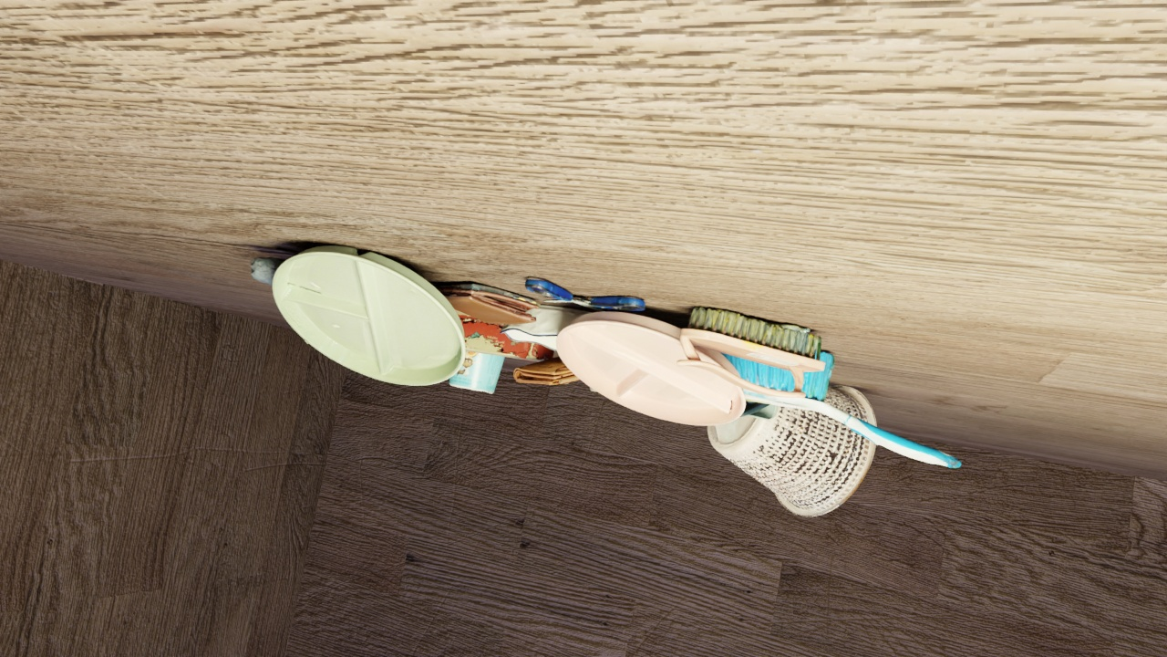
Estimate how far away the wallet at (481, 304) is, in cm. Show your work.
Edge pixels: (435, 283), (536, 308)
True size ≈ 12.7 cm
Size in pixels = √((536 - 435)² + (308 - 283)²) = 104 px
Focal length ≈ 840 px
Distance = focal length × true size / size in pixels = 840 × 12.7 / 104 = 102.6 cm
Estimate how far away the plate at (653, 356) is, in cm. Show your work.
Edge pixels: (556, 339), (745, 403)
True size ≈ 23.1 cm
Size in pixels = √((745 - 556)² + (403 - 339)²) = 200 px
Distance = focal length × true size / size in pixels = 840 × 23.1 / 200 = 97.0 cm
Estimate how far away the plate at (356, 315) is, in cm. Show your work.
Edge pixels: (277, 267), (463, 360)
True size ≈ 23.6 cm
Size in pixels = √((463 - 277)² + (360 - 267)²) = 208 px
Distance = focal length × true size / size in pixels = 840 × 23.6 / 208 = 95.3 cm
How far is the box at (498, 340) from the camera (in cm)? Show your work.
Edge pixels: (462, 324), (553, 355)
True size ≈ 15.0 cm
Size in pixels = √((553 - 462)² + (355 - 324)²) = 96 px
Distance = focal length × true size / size in pixels = 840 × 15.0 / 96 = 131.2 cm
